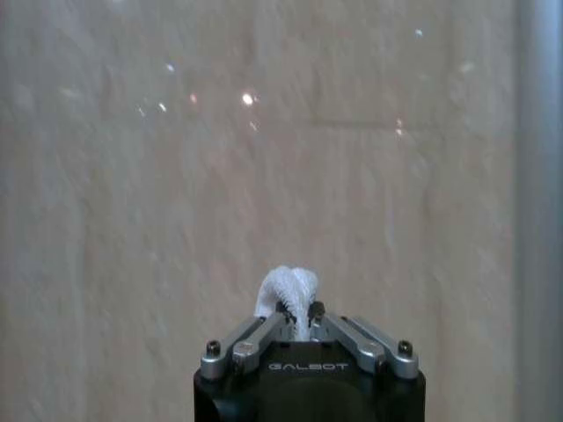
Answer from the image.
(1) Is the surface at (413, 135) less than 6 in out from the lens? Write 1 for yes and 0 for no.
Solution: 0
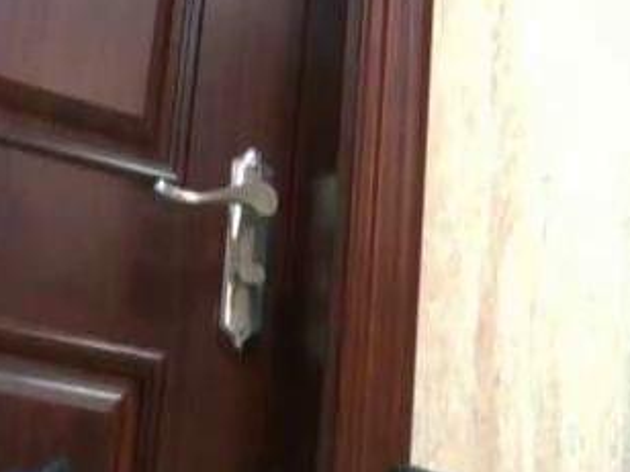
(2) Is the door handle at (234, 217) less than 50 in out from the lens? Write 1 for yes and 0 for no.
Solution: 1
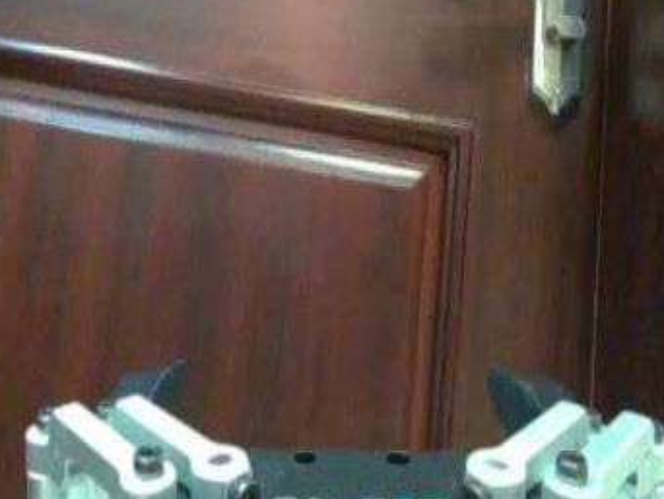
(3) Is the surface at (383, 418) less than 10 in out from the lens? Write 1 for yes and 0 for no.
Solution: 0
